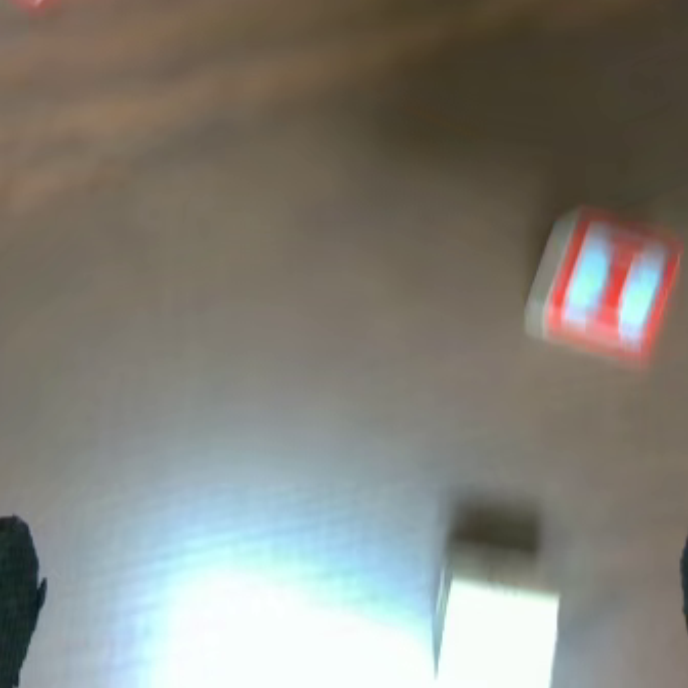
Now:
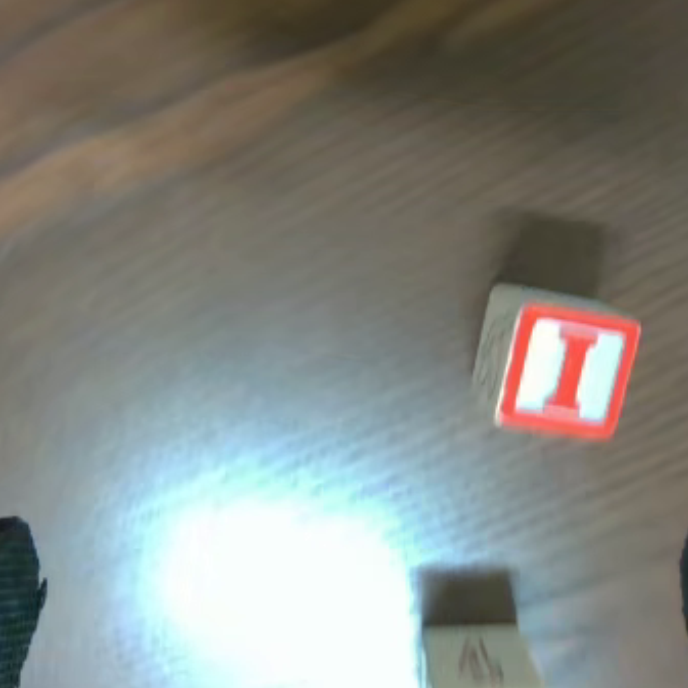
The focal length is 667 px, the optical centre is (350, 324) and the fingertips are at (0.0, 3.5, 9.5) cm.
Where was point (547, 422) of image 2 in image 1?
[590, 342]
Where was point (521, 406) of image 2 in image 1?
[567, 320]
